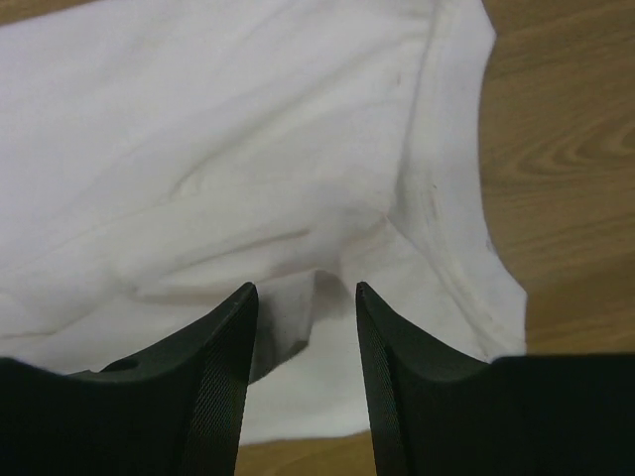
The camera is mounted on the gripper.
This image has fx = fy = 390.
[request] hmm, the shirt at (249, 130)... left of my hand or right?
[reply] left
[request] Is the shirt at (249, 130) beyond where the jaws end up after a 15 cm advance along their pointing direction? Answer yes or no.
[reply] no
